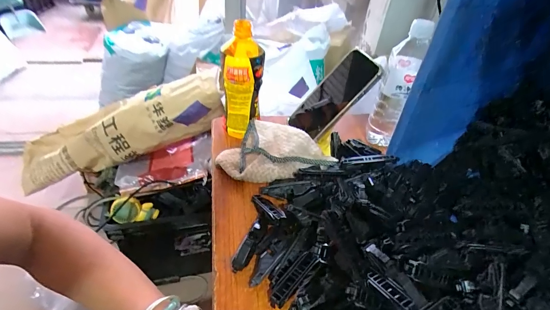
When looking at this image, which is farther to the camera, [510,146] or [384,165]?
[510,146]

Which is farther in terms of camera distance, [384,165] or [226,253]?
[384,165]

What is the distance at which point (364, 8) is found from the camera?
1630 millimetres

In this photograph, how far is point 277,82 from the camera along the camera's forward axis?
119.1 centimetres

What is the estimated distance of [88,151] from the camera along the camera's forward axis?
0.843 metres

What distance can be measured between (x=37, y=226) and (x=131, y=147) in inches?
21.33

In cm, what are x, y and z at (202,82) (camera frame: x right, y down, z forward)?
(-17.8, -17.9, 72.7)

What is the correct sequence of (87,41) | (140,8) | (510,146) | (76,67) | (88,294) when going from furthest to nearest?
(87,41) → (76,67) → (140,8) → (510,146) → (88,294)

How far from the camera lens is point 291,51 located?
1040 mm

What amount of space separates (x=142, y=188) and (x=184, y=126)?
7.64 inches

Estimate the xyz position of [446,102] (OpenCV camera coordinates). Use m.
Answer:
(0.262, -0.080, 0.448)

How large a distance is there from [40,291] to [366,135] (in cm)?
88.5

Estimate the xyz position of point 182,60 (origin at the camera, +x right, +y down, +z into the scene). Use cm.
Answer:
(-37.1, -37.9, 117.8)

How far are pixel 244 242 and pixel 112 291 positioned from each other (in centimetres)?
14.4

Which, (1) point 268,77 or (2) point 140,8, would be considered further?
(2) point 140,8

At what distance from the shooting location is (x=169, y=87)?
776mm

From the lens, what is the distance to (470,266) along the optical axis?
30.4 centimetres

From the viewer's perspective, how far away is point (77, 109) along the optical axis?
1684mm

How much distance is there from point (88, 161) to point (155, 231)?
30.6 cm

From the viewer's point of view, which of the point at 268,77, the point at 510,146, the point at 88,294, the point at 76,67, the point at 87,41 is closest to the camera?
the point at 88,294

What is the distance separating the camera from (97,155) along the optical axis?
0.847 metres

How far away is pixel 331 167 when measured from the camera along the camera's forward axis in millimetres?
442

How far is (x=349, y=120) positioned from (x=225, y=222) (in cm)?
34.0
